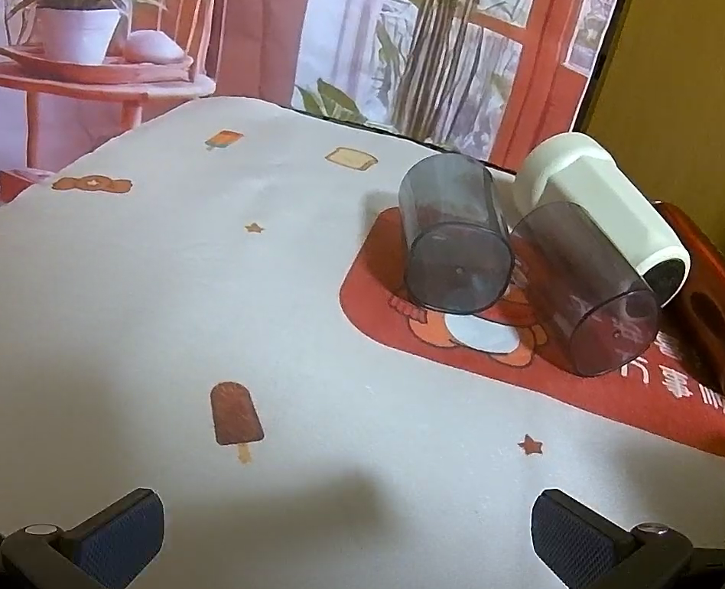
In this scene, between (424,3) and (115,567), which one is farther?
(424,3)

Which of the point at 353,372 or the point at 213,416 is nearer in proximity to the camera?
the point at 213,416

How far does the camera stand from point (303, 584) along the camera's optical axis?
0.594 ft

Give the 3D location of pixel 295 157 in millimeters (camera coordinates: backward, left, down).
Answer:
(-472, 56, -117)

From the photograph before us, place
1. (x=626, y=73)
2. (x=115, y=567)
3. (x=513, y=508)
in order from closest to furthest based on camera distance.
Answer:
1. (x=115, y=567)
2. (x=513, y=508)
3. (x=626, y=73)

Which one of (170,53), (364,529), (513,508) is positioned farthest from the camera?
(170,53)

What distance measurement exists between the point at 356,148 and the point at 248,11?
312 mm

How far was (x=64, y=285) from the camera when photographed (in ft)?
0.926

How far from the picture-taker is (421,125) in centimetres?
74.2

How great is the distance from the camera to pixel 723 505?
0.248 meters

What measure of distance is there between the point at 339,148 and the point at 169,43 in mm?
363

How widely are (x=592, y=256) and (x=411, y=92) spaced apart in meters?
0.489

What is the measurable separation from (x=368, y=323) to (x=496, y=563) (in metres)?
0.147

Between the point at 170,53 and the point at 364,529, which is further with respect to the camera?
the point at 170,53

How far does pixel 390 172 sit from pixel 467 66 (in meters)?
0.300

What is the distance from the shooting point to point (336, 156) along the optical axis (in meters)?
0.493

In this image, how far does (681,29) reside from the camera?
0.558 metres

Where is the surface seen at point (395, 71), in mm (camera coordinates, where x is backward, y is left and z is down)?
(-702, -43, -290)

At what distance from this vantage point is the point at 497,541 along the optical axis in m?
0.211

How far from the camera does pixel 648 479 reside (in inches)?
10.02

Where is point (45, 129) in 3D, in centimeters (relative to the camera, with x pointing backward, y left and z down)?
(-75.7, 48.0, -26.6)

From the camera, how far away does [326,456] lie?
23.0 cm

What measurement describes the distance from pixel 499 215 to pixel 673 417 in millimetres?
160
